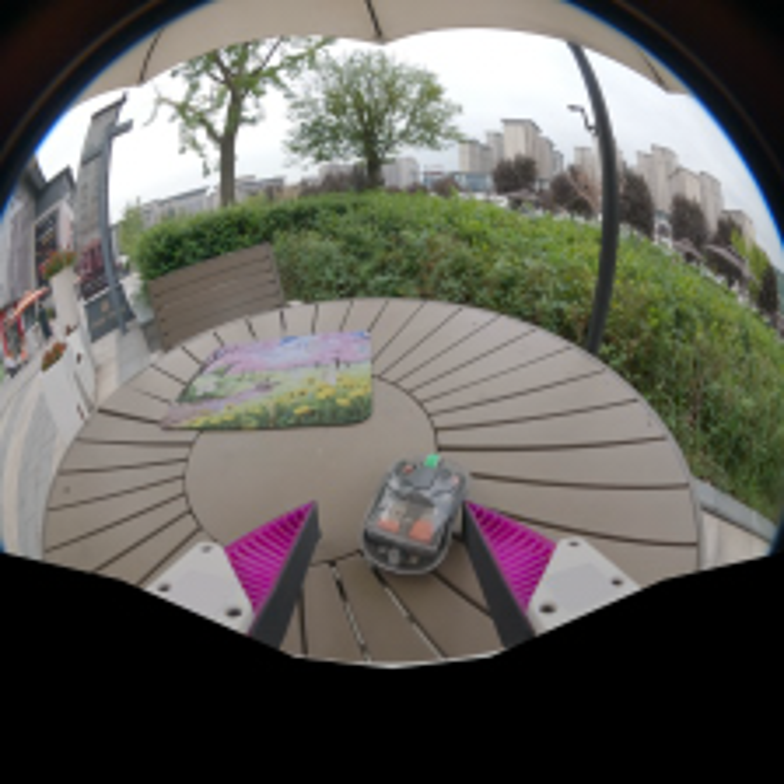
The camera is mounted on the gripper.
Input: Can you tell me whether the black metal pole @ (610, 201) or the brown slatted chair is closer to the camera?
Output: The black metal pole.
